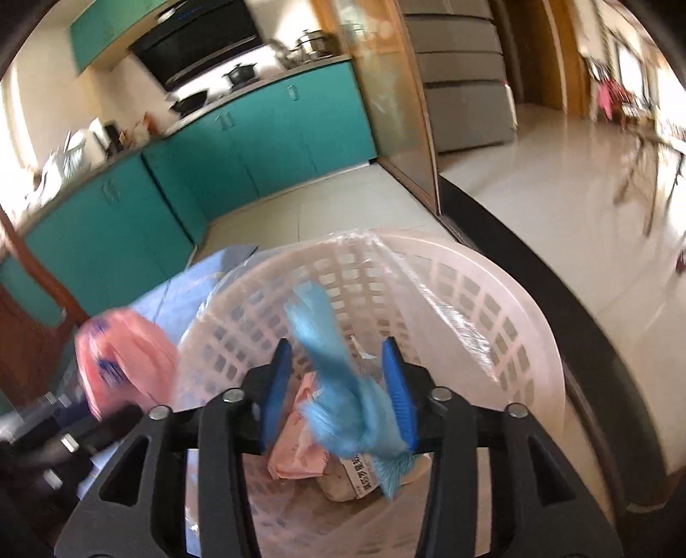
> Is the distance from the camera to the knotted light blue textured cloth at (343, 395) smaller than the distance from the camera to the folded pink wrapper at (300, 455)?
yes
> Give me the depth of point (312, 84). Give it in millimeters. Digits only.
1274
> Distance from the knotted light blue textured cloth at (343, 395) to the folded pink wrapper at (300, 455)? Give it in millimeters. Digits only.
161
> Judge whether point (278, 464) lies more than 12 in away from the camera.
no
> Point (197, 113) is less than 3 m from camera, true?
yes
